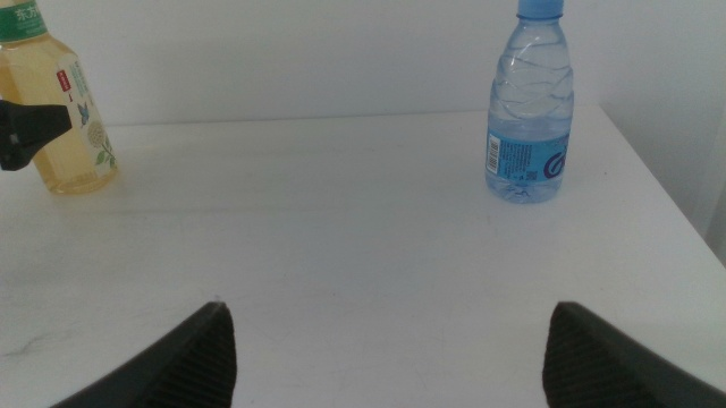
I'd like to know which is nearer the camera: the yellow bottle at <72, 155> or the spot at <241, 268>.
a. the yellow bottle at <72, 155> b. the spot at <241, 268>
b. the spot at <241, 268>
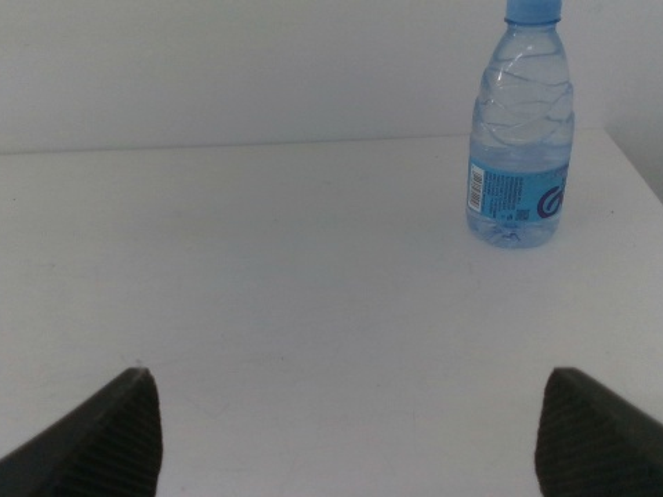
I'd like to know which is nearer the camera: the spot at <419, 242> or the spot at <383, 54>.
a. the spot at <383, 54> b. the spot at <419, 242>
b. the spot at <419, 242>
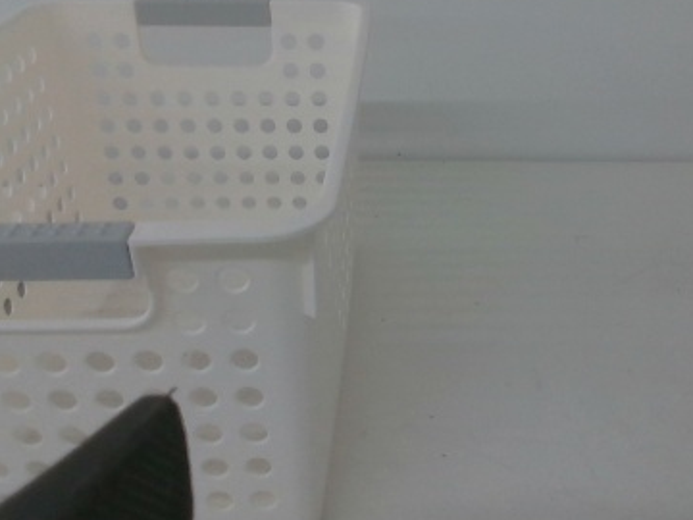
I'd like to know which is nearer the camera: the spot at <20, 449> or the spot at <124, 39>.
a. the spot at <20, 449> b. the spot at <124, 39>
a. the spot at <20, 449>
